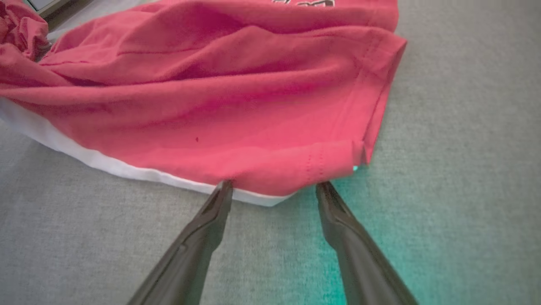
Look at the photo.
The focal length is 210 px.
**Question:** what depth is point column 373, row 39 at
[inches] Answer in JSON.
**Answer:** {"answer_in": 4.6}

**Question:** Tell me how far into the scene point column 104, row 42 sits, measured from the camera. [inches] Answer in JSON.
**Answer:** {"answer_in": 5.2}

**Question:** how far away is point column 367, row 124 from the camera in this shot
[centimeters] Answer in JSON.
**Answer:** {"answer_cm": 11.9}

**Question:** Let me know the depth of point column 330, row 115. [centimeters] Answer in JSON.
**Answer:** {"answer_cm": 12.6}

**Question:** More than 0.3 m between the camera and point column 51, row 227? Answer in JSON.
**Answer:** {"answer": false}

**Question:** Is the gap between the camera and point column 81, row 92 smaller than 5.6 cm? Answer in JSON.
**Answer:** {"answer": false}

